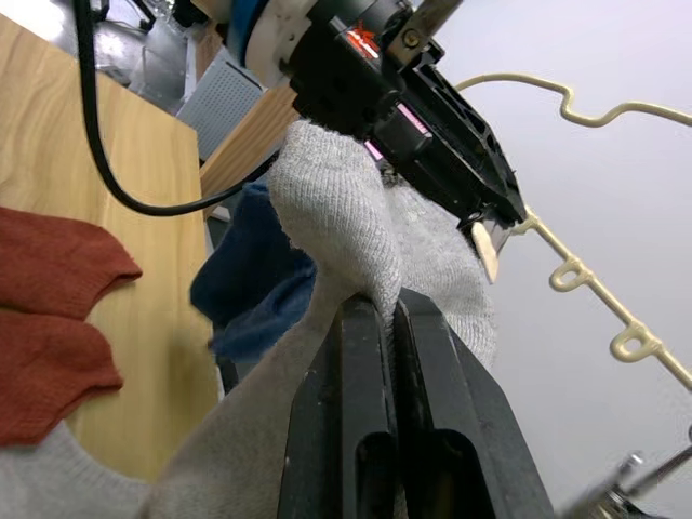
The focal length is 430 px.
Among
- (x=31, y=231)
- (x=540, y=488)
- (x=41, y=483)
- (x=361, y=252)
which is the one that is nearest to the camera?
(x=540, y=488)

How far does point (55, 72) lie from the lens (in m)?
0.427

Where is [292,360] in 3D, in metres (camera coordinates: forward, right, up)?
(0.108, -0.014, -0.026)

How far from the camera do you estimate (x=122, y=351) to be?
30.3 centimetres

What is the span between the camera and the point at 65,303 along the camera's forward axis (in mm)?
289

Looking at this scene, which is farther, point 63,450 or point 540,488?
point 63,450

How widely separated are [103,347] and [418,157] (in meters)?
0.251

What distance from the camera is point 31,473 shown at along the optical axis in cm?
21.7

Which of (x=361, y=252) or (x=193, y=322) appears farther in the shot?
(x=193, y=322)

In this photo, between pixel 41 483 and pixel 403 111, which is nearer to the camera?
pixel 403 111

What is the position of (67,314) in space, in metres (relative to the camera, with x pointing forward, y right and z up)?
(0.287, -0.192, -0.039)

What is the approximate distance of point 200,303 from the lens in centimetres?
31.1

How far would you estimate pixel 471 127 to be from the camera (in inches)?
6.17

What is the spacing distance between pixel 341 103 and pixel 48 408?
23.7 cm

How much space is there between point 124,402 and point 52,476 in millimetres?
62

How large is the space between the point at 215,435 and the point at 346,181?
73mm

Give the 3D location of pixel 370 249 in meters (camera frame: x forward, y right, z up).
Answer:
(0.089, 0.005, 0.002)

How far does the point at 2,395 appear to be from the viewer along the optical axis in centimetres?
22.7

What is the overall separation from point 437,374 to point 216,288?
254mm

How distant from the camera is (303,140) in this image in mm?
105

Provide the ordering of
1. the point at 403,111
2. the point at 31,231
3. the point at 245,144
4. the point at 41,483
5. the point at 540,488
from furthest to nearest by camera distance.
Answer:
the point at 245,144
the point at 31,231
the point at 41,483
the point at 403,111
the point at 540,488

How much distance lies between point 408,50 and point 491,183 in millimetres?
57

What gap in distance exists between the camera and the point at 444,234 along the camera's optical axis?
144mm
